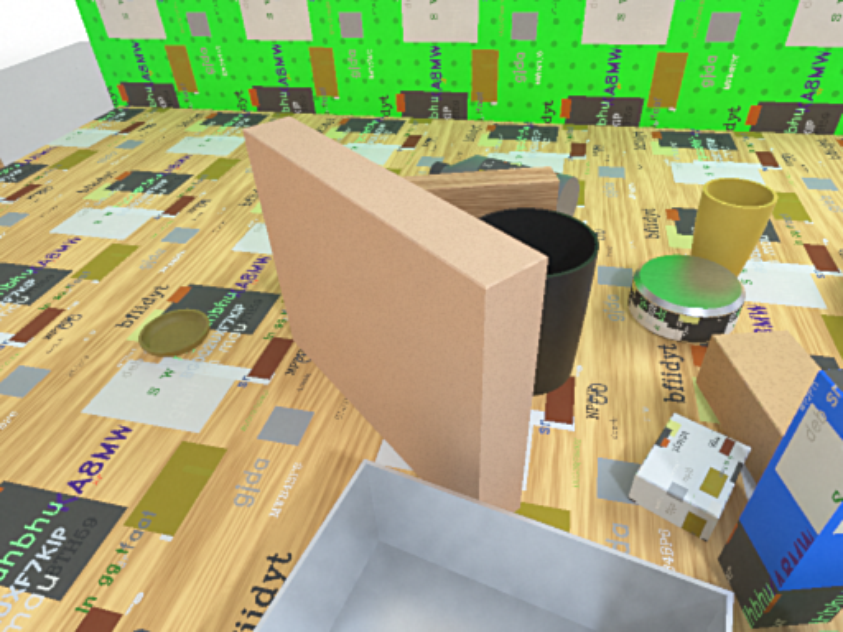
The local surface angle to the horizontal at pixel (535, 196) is 90°.
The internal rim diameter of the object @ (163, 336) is 5.2 cm.
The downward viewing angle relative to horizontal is 38°.
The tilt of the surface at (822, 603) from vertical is 0°.
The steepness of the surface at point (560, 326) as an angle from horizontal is 88°.
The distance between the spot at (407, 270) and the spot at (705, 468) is 21.6 cm.
